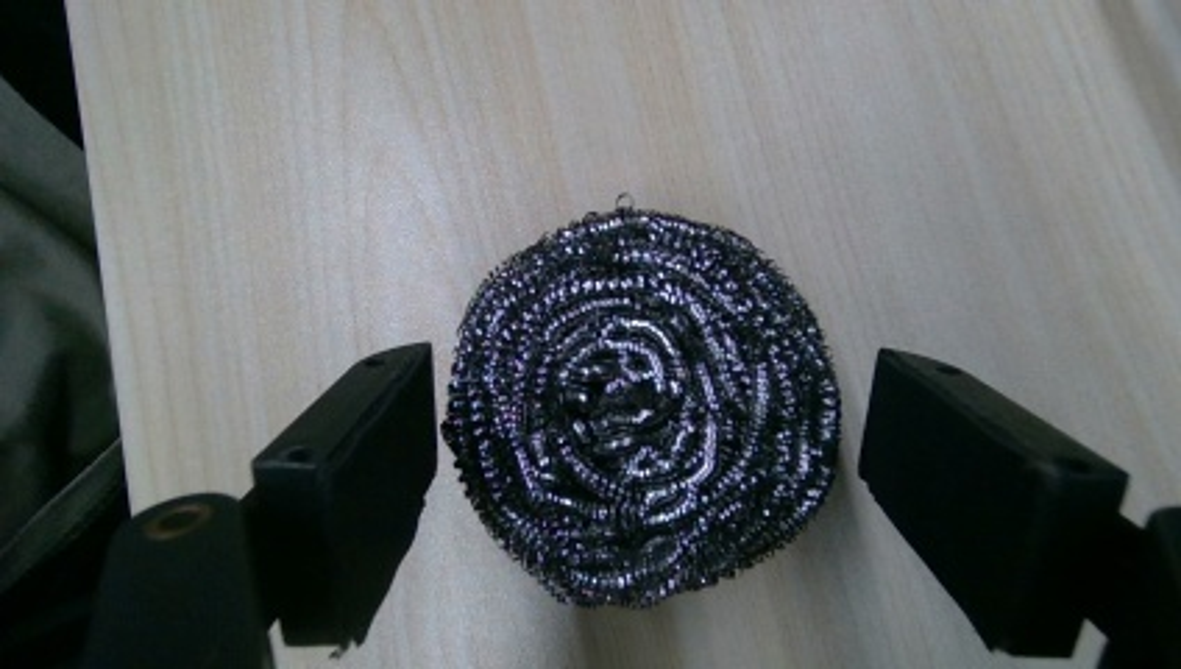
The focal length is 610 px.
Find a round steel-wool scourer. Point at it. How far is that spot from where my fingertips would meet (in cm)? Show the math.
Where the fingertips would meet: at (636, 380), depth ≈ 11.2 cm
Round steel-wool scourer: at (642, 425), depth ≈ 8.1 cm
Ahead = object depth - fingertip depth = 8.1 - 11.2 = -3.1 cm
Right of the fingertips ≈ -0.2 cm
Down from the fingertips ≈ 0.4 cm
Straight-line distance = √(ahead² + right² + down²) = √((-3.1)² + (-0.2)² + 0.4²) = 3.1 cm
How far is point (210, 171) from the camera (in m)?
0.14
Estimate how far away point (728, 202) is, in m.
0.12
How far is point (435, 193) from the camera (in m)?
0.13
